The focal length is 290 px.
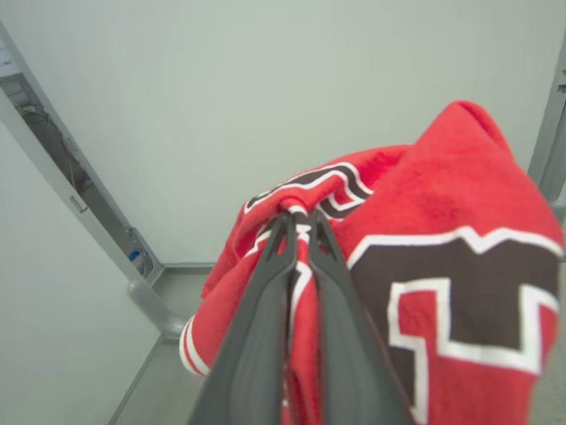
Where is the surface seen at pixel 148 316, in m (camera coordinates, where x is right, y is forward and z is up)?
(-0.305, 0.668, -0.236)

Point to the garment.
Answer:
(446, 195)

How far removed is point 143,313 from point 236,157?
409 mm

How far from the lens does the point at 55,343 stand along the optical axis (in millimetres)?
481

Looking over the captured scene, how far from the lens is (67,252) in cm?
50.0

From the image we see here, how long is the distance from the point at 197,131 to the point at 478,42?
0.54 m

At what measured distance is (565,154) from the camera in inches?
18.85

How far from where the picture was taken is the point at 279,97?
0.54 metres

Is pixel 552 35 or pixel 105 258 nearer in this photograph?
pixel 552 35

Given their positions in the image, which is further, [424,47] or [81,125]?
[81,125]

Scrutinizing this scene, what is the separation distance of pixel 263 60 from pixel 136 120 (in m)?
0.33

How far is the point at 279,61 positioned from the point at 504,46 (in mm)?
358

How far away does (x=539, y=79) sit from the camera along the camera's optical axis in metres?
0.42

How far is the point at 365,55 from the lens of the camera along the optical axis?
464 millimetres

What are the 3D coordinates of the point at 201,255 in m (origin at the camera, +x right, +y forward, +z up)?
(-0.246, 0.887, -0.129)

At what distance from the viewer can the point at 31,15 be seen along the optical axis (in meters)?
0.55

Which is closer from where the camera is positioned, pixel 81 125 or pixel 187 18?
pixel 187 18

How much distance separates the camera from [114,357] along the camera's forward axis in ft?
1.93
